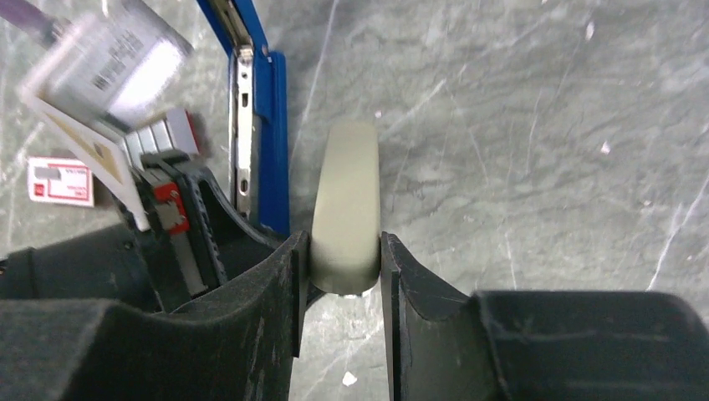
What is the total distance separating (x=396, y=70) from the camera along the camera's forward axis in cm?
23.2

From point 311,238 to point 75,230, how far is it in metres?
0.278

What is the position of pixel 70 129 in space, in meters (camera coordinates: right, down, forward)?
(-0.089, -0.021, 0.110)

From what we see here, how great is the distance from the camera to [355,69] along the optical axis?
239 mm

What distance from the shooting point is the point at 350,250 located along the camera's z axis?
0.448 feet

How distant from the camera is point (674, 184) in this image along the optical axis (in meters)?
0.197

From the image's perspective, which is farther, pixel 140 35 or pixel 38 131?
pixel 38 131

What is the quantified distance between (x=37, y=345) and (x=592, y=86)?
0.814 ft

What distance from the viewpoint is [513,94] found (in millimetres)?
216

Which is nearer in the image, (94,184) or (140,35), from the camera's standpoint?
(140,35)

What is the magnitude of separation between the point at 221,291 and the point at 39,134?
341 millimetres

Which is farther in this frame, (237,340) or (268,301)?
(268,301)

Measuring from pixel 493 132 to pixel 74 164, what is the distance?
314 millimetres

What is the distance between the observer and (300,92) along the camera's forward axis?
249mm

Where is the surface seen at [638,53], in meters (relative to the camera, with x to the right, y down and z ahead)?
(0.153, -0.081, 0.198)

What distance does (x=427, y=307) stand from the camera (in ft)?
0.243

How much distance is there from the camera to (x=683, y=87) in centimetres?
19.4

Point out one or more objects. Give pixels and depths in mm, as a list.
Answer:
- blue stapler (272, 125): 245 mm
- white label (61, 182): 288 mm
- beige bar (344, 200): 156 mm
